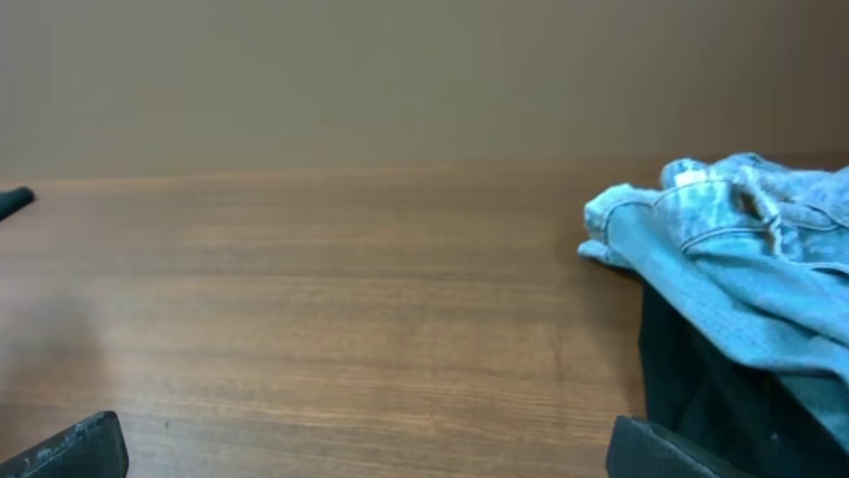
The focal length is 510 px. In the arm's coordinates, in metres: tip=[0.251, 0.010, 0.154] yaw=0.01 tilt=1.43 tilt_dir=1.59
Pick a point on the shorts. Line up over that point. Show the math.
Shorts: pixel (772, 264)
Spot straight below the gripper: below the picture
Offset right in the picture ≈ 0.202 m
Offset up in the picture ≈ 0.160 m
Picture right, in the arm's axes = (cos(yaw), sin(yaw)) = (cos(0.01), sin(0.01)) = (1.000, 0.010)
Picture up, in the arm's axes = (-sin(yaw), cos(yaw)) = (-0.010, 1.000)
Move = offset right × picture right + offset up × picture up = 0.202 × (1.000, 0.010) + 0.160 × (-0.010, 1.000) = (0.200, 0.162) m
New position = tip + move = (0.251, 0.010) + (0.200, 0.162) = (0.451, 0.172) m
Distance to move = √(0.200² + 0.162²) = 0.257 m
Lined up before moving (within 0.02 m)? 0.257 ≥ 0.02, so no
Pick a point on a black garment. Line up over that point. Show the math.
Black garment: pixel (702, 396)
Spot straight below the gripper: below the picture
Offset right in the picture ≈ 0.167 m
Offset up in the picture ≈ 0.132 m
Picture right, in the arm's axes = (cos(yaw), sin(yaw)) = (cos(0.01), sin(0.01)) = (1.000, 0.010)
Picture up, in the arm's axes = (-sin(yaw), cos(yaw)) = (-0.010, 1.000)
Move = offset right × picture right + offset up × picture up = 0.167 × (1.000, 0.010) + 0.132 × (-0.010, 1.000) = (0.166, 0.134) m
New position = tip + move = (0.251, 0.010) + (0.166, 0.134) = (0.417, 0.144) m
Distance to move = √(0.166² + 0.134²) = 0.213 m
Lined up before moving (within 0.02 m)? 0.213 ≥ 0.02, so no
